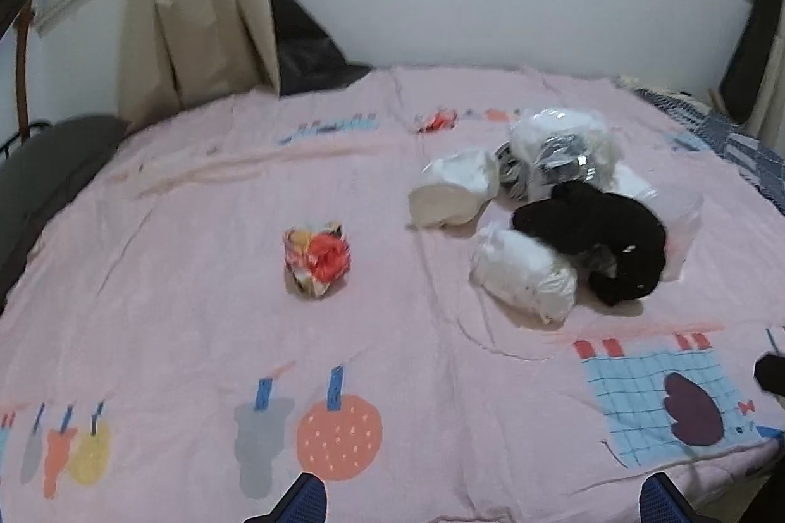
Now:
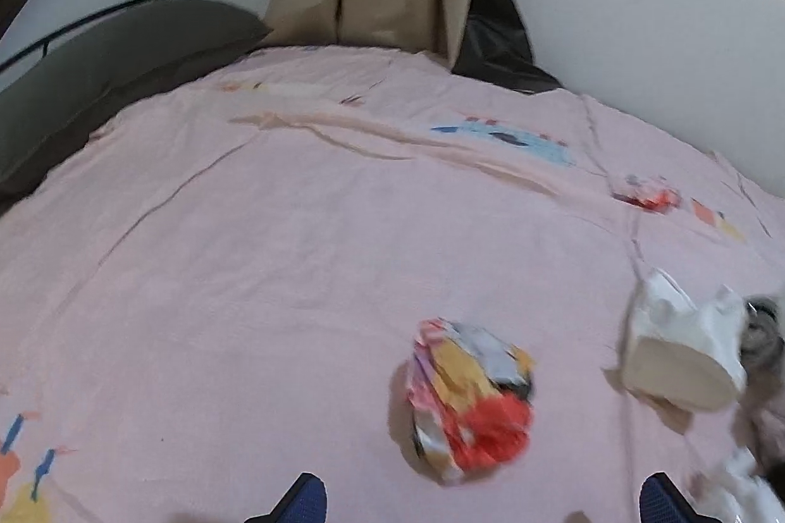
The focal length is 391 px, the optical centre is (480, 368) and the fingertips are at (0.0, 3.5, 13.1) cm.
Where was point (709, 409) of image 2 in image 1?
[473, 215]
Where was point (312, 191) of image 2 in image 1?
[212, 213]
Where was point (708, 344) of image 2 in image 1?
[440, 177]
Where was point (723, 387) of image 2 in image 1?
[468, 196]
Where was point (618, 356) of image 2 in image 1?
[413, 216]
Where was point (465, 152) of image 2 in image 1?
[300, 150]
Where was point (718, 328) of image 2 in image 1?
[450, 167]
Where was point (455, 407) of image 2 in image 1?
[305, 251]
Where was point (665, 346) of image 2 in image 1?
[421, 192]
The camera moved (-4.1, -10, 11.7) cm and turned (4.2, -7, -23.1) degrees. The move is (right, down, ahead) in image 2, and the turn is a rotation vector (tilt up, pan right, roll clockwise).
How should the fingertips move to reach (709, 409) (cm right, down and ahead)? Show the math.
Same point in image 1: (473, 215)
Lens distortion: too large to triangulate
Depth by eye ≈ 16.0 cm
Right of the camera ≈ 10.7 cm
Down from the camera ≈ 1.9 cm
Offset = (right, down, depth) - fingertips = (10.7, 1.9, 16.0) - (0.0, 3.5, 13.1) = (10.7, -1.6, 2.9) cm
Between the fingers? no
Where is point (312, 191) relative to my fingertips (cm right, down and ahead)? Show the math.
Same point in image 1: (212, 213)
Lens distortion: too large to triangulate
Depth by eye ≈ 22.0 cm
Right of the camera ≈ -11.0 cm
Down from the camera ≈ -11.5 cm
Offset = (right, down, depth) - fingertips = (-11.0, -11.5, 22.0) - (0.0, 3.5, 13.1) = (-11.0, -15.0, 8.9) cm
Between the fingers? no
